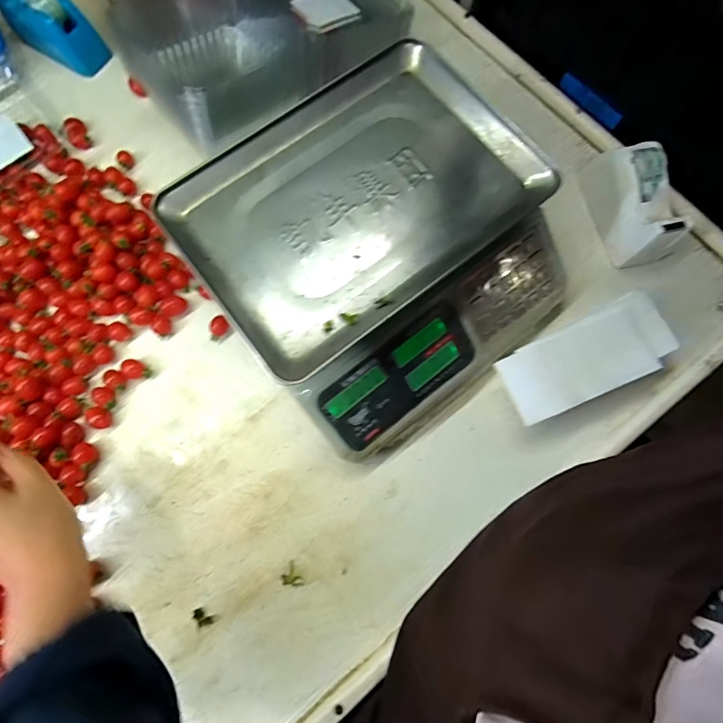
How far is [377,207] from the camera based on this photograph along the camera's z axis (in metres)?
0.39

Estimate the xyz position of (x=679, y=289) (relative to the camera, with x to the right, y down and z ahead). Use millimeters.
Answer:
(411, -93, 514)

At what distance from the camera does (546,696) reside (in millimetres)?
174

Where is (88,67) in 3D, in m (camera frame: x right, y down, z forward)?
(-0.409, -0.441, 0.582)

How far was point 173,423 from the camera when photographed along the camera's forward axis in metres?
0.46

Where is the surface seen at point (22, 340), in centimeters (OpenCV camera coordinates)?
(-41.1, -2.6, 47.3)

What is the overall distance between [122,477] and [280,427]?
7.52 inches

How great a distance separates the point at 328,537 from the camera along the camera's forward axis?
0.44m

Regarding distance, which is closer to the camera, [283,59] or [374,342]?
[374,342]

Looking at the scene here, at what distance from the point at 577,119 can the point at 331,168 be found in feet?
1.30

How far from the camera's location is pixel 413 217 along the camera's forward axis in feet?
1.28

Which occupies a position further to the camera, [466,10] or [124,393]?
[466,10]

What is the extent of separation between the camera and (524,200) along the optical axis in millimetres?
389

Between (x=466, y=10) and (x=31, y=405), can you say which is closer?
(x=31, y=405)

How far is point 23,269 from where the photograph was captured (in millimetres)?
477

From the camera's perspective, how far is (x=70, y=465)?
17.24 inches

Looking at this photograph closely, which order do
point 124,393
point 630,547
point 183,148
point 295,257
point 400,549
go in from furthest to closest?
point 183,148, point 124,393, point 400,549, point 295,257, point 630,547

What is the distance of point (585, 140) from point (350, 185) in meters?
0.39

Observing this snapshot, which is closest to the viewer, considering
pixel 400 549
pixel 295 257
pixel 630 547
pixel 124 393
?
pixel 630 547

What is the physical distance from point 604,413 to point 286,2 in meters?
0.67

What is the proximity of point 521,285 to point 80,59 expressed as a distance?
27.77 inches

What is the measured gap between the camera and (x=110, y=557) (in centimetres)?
43.1

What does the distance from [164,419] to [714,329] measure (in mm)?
685
